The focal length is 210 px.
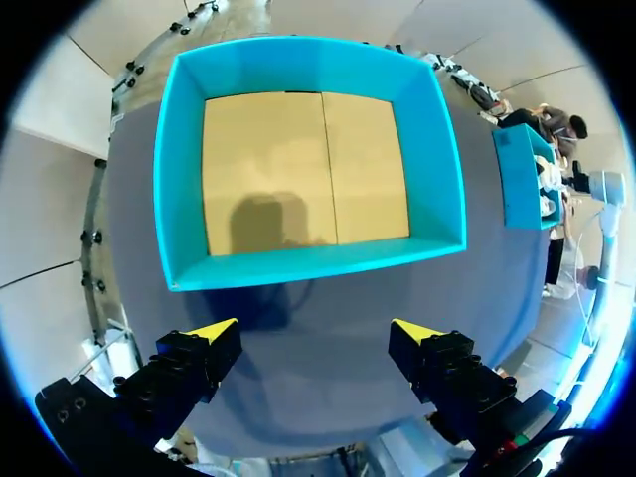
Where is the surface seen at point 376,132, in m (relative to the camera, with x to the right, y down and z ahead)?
(0.110, -0.204, 0.337)

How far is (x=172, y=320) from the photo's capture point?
0.307 metres

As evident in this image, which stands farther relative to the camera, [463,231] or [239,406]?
[239,406]

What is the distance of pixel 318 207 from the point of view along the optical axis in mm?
334

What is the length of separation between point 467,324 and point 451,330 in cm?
7.5

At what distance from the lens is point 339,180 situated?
335 mm

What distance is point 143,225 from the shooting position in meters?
0.280

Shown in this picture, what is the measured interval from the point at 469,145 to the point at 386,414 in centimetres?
78.0

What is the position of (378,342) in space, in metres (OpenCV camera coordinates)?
(0.129, 0.206, 0.390)

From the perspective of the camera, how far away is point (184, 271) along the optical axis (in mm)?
209

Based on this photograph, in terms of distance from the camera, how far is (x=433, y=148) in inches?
10.43

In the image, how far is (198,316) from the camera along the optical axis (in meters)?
0.317

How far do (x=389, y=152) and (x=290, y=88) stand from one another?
0.212 meters

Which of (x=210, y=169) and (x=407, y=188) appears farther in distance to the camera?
(x=407, y=188)

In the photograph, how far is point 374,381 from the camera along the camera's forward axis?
404mm

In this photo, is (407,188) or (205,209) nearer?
(205,209)

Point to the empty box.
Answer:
(313,260)

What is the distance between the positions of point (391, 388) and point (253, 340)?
36.9 centimetres
